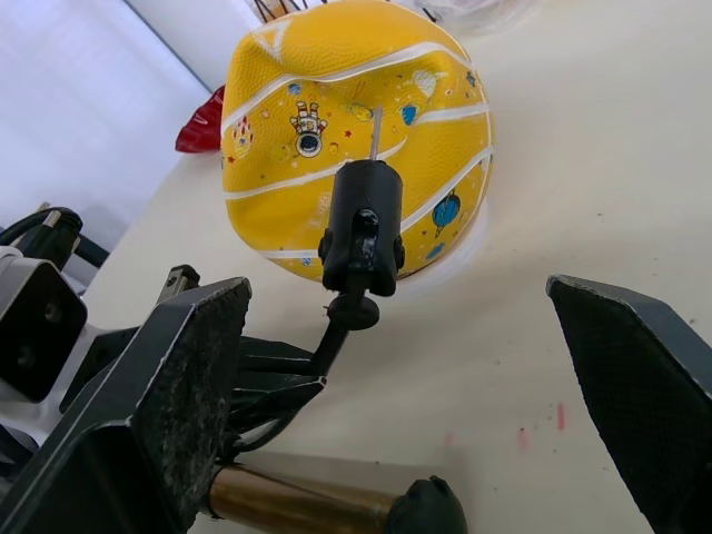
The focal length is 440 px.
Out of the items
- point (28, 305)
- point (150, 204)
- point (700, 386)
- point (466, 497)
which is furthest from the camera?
point (150, 204)

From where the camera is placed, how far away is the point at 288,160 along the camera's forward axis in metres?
0.28

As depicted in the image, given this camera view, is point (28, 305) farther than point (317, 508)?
No

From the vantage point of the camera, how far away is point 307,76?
246 mm

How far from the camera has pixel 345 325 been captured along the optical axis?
115 millimetres

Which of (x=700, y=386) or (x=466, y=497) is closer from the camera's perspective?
(x=700, y=386)

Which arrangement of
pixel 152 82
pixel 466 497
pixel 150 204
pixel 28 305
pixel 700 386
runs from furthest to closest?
pixel 152 82 → pixel 150 204 → pixel 466 497 → pixel 28 305 → pixel 700 386

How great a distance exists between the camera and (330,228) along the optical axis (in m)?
0.11

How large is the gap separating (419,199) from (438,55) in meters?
0.07

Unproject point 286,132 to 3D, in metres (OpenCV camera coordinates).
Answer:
(-0.044, -0.083, 0.278)

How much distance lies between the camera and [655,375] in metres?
0.07

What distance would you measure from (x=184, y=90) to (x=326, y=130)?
894mm

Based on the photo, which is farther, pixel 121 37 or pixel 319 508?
pixel 121 37

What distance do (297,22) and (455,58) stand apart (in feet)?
0.29

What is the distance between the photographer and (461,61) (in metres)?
0.22

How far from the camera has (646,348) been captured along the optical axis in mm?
69

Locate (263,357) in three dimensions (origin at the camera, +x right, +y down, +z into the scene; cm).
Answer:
(-3.7, 3.8, 17.4)

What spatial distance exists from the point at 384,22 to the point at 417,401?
19.7 cm

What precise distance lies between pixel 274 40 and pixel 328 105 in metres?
0.05

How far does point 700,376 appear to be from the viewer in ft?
0.20

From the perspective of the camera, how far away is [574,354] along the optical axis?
9.3 centimetres

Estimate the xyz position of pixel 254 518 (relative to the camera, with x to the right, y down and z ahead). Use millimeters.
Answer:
(-50, 126, 212)

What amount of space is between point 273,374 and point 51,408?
0.283ft
